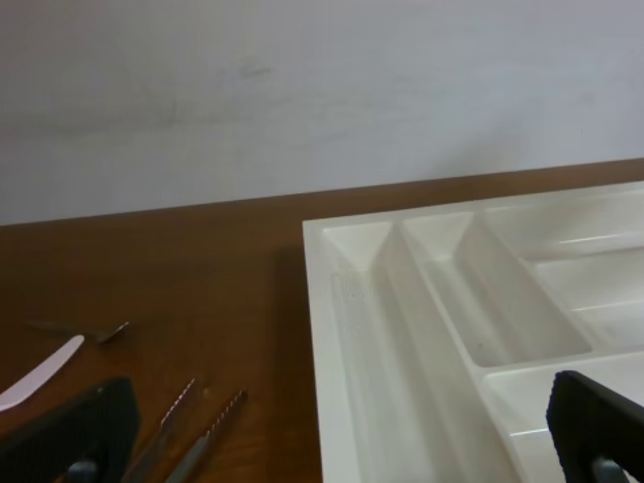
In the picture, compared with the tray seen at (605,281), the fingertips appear lower.
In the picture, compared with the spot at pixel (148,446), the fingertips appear higher.
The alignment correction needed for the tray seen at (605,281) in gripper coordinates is 21.8 centimetres to the right and 11.7 centimetres down.
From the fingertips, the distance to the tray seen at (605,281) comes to 34.7 centimetres.
